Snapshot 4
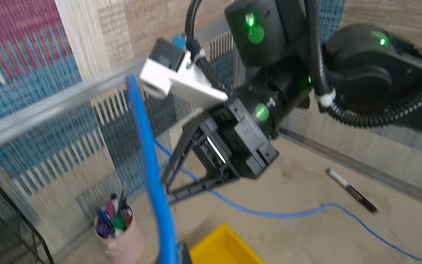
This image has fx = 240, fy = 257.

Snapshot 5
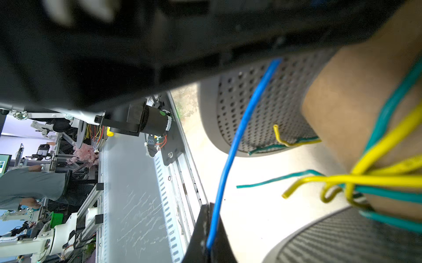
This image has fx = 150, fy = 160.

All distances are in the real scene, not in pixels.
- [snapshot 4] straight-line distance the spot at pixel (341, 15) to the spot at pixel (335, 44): 48.4 centimetres.
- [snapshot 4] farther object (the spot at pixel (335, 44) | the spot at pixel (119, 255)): The spot at pixel (119, 255).
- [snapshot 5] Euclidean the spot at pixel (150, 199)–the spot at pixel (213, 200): 20.7 centimetres.
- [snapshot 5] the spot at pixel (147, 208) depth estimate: 38.0 centimetres.
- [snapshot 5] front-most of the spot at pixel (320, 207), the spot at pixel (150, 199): The spot at pixel (320, 207).
